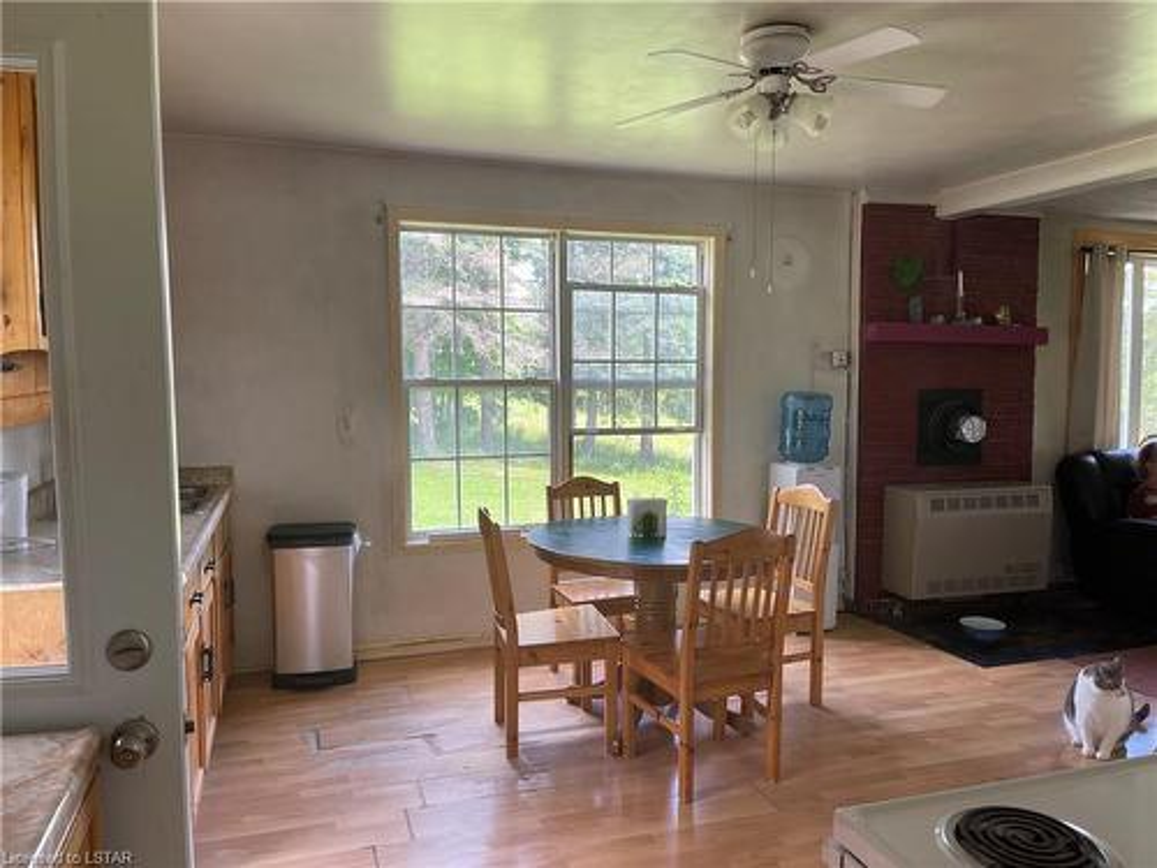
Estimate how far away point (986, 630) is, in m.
4.375
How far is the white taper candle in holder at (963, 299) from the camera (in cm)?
491.4
